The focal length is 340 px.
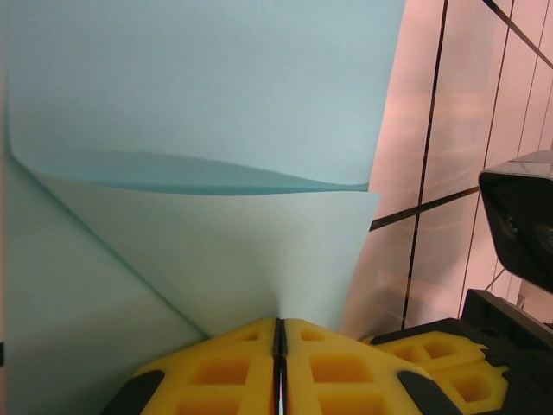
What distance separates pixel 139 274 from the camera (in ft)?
0.217

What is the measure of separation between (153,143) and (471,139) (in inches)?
7.46

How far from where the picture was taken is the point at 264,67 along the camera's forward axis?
0.078 m

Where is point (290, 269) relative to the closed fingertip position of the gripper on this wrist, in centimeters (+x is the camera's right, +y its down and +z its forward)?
(0.3, -1.8, 0.1)

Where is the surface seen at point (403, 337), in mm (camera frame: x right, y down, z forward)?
(50, 50, 133)

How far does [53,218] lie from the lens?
0.054m

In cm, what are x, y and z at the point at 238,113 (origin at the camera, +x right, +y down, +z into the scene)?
(-0.8, -2.1, 7.5)

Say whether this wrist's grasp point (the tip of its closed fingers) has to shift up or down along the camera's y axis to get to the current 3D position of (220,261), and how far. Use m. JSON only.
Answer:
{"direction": "up", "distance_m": 0.022}

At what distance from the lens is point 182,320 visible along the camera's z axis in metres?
0.075

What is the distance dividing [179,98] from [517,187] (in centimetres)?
10.7

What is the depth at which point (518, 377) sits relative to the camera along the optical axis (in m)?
0.102

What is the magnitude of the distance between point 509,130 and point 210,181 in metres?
0.268

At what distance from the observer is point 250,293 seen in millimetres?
86

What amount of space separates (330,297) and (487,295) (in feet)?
0.283

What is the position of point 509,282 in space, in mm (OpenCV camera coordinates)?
(270, 84, 390)

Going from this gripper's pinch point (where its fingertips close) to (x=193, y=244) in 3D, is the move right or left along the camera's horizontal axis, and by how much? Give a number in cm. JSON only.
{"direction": "left", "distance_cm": 1.8}

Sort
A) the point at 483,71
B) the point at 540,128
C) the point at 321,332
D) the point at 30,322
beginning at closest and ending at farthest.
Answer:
the point at 30,322, the point at 321,332, the point at 483,71, the point at 540,128

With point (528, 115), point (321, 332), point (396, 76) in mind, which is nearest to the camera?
point (321, 332)

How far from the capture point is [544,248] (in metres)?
0.107

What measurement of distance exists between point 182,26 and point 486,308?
156 mm

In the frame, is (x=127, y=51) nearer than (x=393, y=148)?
Yes

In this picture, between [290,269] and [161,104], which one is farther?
[290,269]

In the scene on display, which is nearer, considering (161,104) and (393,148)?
(161,104)

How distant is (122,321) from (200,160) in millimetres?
35

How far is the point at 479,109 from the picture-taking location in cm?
19.5

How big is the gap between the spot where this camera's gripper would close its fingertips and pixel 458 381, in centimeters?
6.1

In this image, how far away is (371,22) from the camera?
4.09 inches
